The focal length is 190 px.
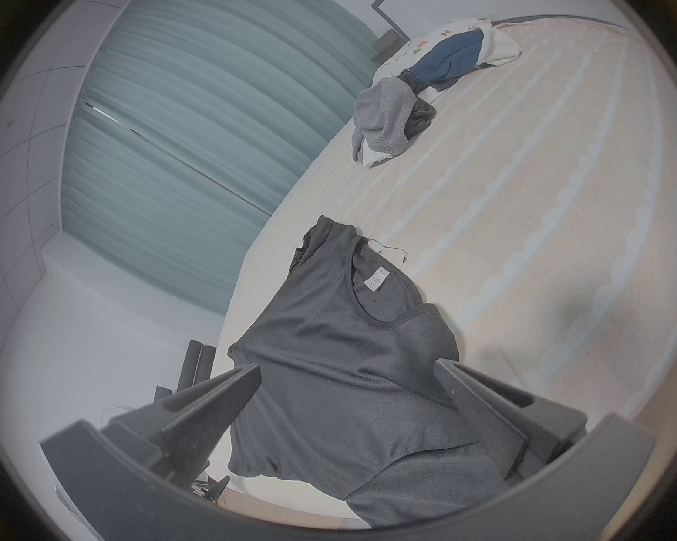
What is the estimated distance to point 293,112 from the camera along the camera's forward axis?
112.8cm

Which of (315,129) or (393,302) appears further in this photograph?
(315,129)

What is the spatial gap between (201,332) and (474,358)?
267.4cm

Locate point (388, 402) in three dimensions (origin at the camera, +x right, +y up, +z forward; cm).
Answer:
(4.6, -12.1, 15.1)

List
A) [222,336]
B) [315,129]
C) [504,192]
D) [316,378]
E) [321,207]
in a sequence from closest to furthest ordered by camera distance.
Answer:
[504,192] → [316,378] → [321,207] → [222,336] → [315,129]

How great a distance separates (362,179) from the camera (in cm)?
41.7

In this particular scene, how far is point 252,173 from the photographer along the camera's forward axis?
1.36 meters

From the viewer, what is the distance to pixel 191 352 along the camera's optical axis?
69.65 inches

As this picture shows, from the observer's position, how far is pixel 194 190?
1318 millimetres

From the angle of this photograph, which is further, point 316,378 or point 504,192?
point 316,378

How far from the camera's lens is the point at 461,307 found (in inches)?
5.84

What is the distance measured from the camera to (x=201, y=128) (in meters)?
1.04

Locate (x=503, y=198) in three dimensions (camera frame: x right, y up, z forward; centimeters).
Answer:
(17.0, 7.4, 15.1)

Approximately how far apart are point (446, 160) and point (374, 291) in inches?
8.69

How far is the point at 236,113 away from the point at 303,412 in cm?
171.4

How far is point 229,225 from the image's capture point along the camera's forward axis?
5.196 ft

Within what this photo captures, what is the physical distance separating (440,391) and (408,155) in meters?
0.37

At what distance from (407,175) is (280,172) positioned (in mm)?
1395

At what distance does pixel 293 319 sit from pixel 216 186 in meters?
1.57

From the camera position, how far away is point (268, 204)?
154.6 cm

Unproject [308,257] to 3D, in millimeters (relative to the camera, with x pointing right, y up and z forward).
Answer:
(-65, 28, 410)

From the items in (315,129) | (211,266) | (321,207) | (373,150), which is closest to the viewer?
(373,150)

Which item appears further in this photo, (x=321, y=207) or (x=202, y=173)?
(x=202, y=173)
